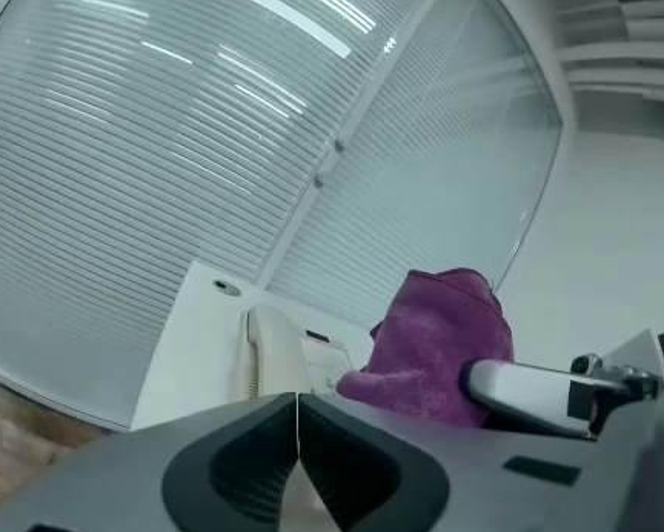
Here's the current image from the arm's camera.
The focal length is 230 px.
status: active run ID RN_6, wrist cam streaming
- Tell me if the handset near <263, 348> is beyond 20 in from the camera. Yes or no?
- no
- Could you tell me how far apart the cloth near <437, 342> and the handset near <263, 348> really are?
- about 6 in
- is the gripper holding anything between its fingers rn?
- no, nothing between the fingers
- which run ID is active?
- The active run ID is RN_6.
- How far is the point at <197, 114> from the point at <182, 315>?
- about 18 in
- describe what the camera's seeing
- A closed gripper in front of a white table with a desk phone, a purple cloth by a metallic arm-like part on the right, and glass panels with blinds behind.
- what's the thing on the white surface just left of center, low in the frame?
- a white corded desk phone
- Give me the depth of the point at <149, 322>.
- about 20 in
